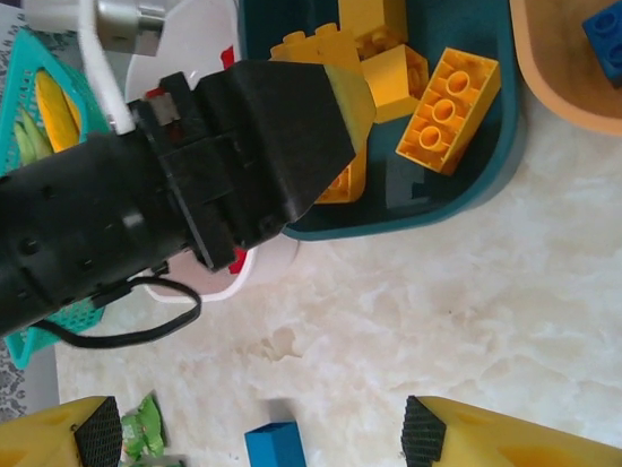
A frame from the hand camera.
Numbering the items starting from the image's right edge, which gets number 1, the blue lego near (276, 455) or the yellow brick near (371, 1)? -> the yellow brick
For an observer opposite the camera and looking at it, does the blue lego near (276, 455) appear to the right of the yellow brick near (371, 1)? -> yes
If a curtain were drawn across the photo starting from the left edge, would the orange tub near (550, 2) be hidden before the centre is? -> no
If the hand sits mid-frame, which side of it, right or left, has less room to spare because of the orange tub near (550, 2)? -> right
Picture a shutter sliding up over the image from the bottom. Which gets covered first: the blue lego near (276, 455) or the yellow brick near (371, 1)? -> the blue lego
